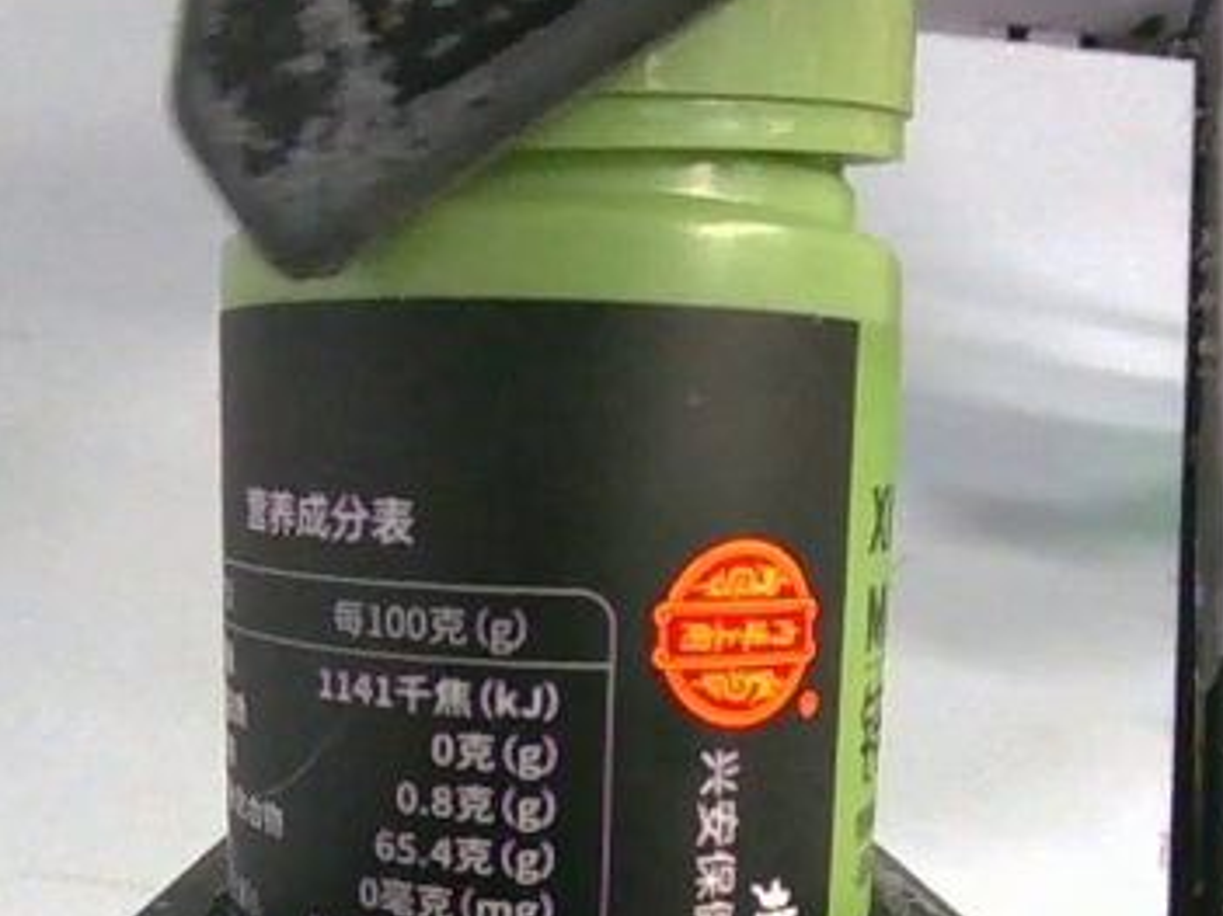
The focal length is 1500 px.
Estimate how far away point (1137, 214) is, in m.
0.528
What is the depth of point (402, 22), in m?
0.079
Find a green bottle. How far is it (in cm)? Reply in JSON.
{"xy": [555, 416], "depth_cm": 9.1}
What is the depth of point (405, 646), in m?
0.095
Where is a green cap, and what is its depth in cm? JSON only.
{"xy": [782, 78], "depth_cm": 9.1}
